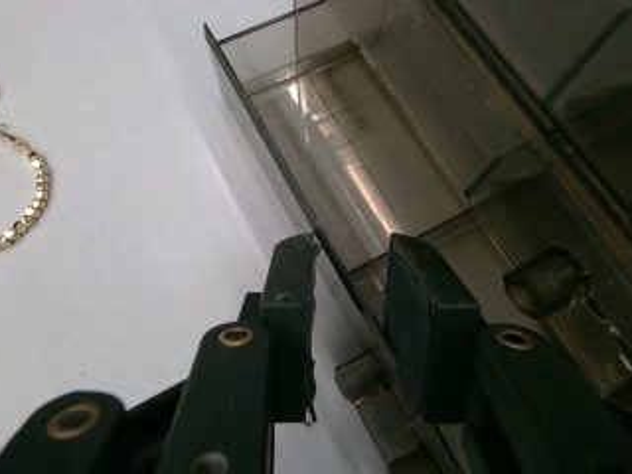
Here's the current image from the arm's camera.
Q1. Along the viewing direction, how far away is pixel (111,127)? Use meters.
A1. 0.145m.

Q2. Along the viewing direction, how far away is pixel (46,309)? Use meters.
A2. 0.125m.

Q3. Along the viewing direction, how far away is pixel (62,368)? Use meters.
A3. 0.120m.

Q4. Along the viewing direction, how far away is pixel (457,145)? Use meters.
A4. 0.091m.

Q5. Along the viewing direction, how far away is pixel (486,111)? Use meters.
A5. 0.077m.

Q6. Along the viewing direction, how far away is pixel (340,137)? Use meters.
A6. 0.145m.

